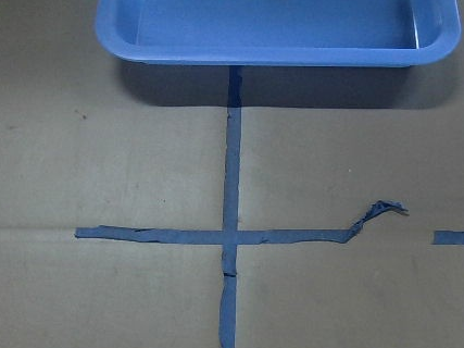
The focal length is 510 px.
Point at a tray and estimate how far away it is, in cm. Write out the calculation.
Position in the image: (298, 24)
Endpoints: (96, 23), (459, 23)
Apparent span = 459 - 96 = 363 px
Actual span ~ 26.2 cm
Distance from the camera = focal length * actual span / apparent span = 510 * 26.2 / 363 = 36.8 cm
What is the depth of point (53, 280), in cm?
32.5
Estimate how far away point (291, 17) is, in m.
0.41
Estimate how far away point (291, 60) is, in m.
0.35
